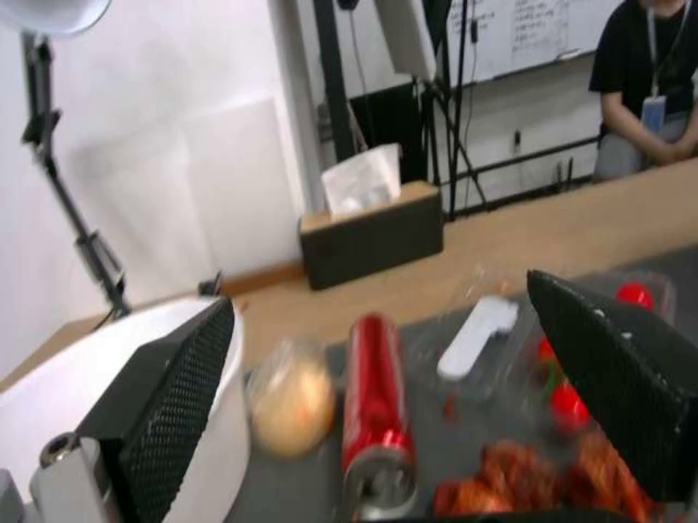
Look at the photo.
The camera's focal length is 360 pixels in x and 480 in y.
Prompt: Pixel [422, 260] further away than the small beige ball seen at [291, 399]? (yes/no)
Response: yes

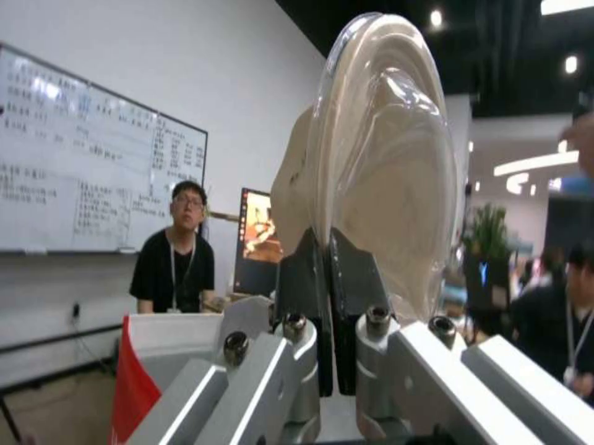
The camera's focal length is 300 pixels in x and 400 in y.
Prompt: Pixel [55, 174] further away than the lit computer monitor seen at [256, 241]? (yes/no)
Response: yes

